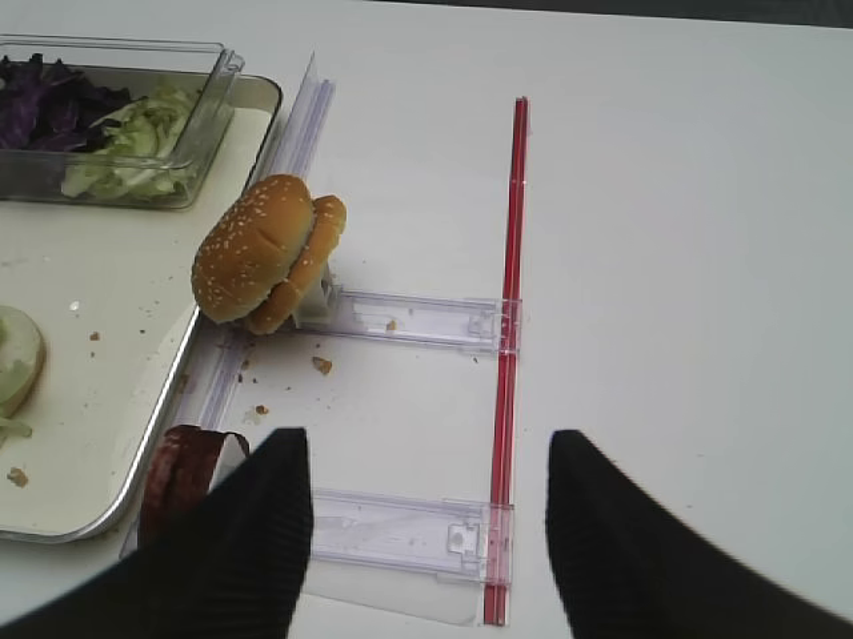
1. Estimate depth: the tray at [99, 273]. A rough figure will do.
428 millimeters
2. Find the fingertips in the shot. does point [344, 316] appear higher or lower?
higher
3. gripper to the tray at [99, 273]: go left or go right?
left
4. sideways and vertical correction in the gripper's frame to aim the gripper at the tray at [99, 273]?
left 214 millimeters, down 68 millimeters
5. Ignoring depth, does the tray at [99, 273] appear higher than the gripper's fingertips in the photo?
yes
